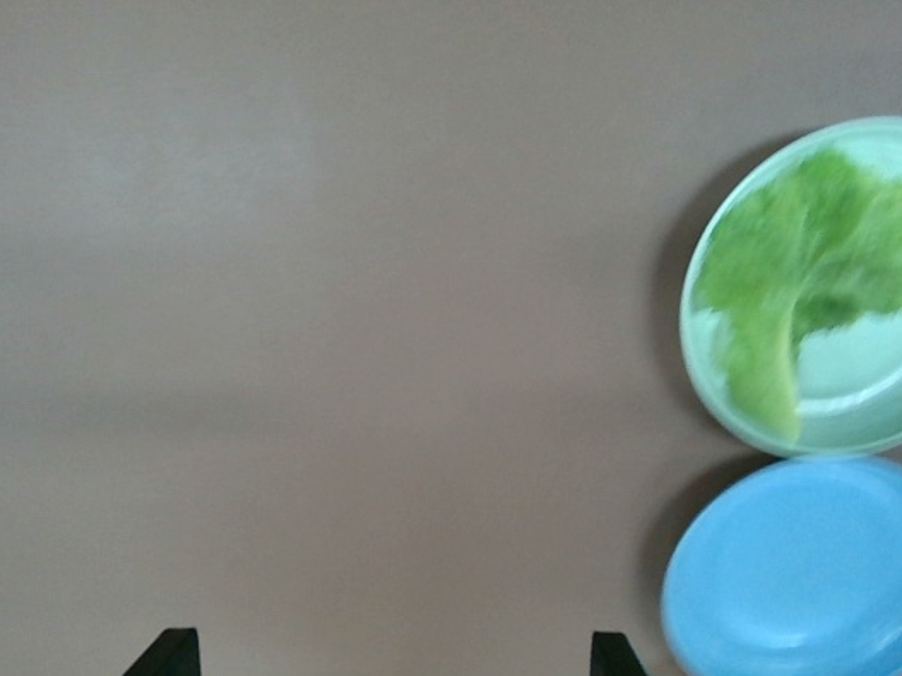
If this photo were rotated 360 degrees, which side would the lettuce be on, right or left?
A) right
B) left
A
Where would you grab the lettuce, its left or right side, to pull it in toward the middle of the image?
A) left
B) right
A
